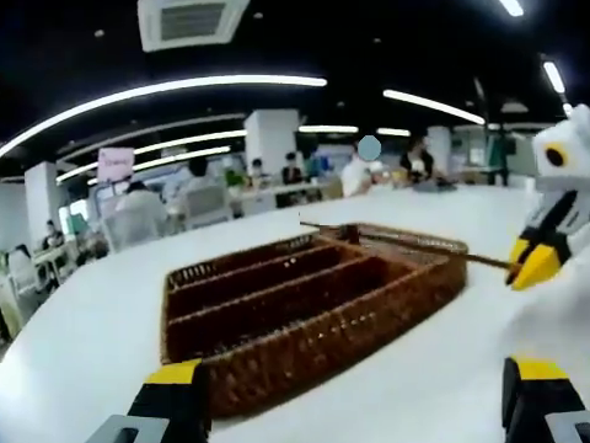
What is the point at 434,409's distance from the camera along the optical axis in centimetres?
12.1

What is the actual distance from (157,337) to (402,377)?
278mm

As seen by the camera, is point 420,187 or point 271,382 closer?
point 271,382

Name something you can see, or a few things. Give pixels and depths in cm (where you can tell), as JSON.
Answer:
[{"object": "utensil", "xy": [418, 243]}, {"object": "brown wicker tray", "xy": [296, 300], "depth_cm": 26.4}, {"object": "white table", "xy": [418, 430], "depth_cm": 10.9}]

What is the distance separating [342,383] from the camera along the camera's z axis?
0.559 feet

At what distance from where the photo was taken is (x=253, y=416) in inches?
5.84

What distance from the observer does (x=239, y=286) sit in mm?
320

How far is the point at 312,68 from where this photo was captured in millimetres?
3168

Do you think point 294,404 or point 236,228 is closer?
point 294,404

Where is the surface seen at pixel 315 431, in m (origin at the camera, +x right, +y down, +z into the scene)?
(0.007, 0.135, 0.129)

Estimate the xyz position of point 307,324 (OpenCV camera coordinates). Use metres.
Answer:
(0.008, 0.072, 0.174)

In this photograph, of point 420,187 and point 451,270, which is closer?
point 451,270

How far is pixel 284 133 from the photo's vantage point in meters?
3.960

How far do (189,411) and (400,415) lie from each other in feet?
0.451

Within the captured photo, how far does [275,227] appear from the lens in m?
0.815

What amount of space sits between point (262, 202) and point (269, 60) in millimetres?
1852

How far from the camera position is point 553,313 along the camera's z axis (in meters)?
0.161

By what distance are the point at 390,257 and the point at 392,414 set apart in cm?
19.0
